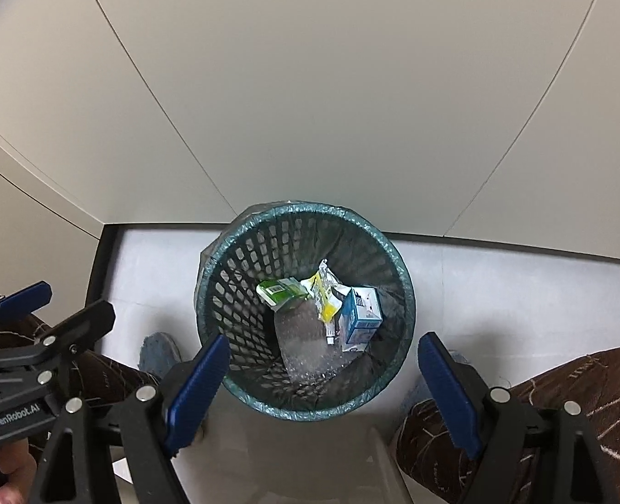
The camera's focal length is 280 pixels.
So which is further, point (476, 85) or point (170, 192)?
point (170, 192)

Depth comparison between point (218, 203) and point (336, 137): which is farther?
point (218, 203)

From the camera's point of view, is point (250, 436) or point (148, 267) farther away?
point (148, 267)

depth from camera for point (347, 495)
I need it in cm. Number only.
45

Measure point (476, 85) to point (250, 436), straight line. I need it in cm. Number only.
71

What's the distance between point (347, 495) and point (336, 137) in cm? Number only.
68

